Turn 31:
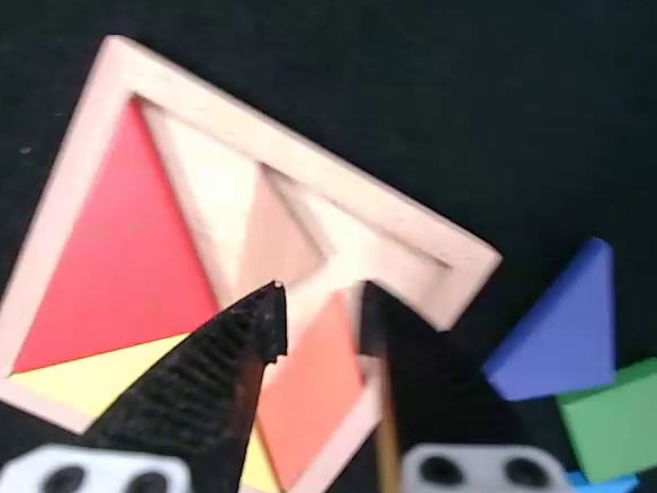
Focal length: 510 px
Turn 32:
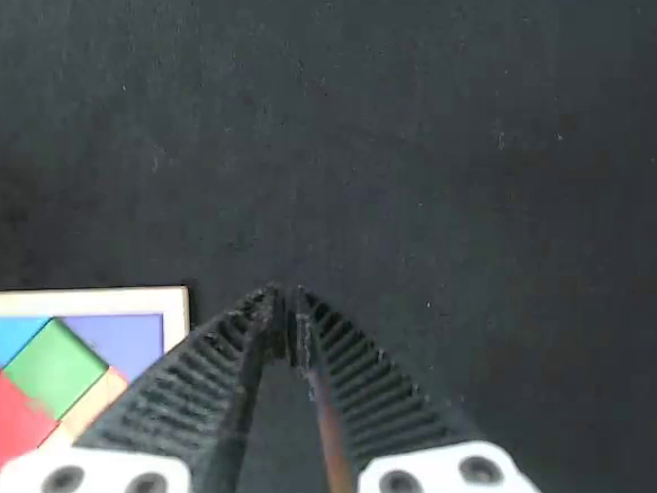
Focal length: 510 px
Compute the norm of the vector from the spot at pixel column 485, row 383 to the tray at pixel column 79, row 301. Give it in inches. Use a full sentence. The direct distance between the spot at pixel column 485, row 383 and the tray at pixel column 79, row 301 works out to 8.0 inches.
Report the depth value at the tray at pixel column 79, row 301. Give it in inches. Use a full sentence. The camera is separated from the tray at pixel column 79, row 301 by 9.7 inches.
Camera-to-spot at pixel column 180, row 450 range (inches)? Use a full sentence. The spot at pixel column 180, row 450 has a depth from the camera of 3.2 inches.
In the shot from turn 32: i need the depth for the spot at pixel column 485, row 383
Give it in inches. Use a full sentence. The camera sees the spot at pixel column 485, row 383 at a depth of 10.0 inches.
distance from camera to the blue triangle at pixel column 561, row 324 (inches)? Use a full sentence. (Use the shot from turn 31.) The camera is separated from the blue triangle at pixel column 561, row 324 by 6.0 inches.
